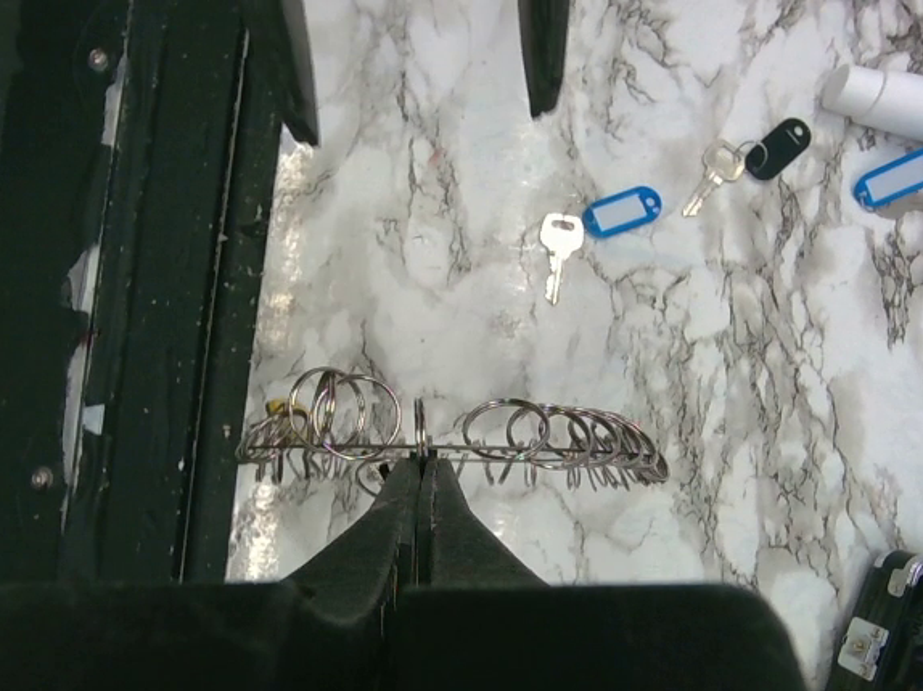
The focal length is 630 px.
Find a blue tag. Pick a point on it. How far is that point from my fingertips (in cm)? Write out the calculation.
Where the fingertips would meet: at (425, 472), depth ≈ 14.9 cm
Blue tag: at (634, 208), depth ≈ 37.0 cm
Forward = object depth - fingertip depth = 37.0 - 14.9 = 22.1 cm
Right of the fingertips ≈ 11.4 cm
Down from the fingertips ≈ -12.6 cm
Straight-line distance = √(forward² + right² + down²) = √(22.1² + 11.4² + (-12.6)²) = 27.9 cm
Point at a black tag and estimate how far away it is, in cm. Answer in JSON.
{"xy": [785, 143], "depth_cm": 37.6}
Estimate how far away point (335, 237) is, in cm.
36.4
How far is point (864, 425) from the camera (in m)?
0.373
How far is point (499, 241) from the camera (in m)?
0.368
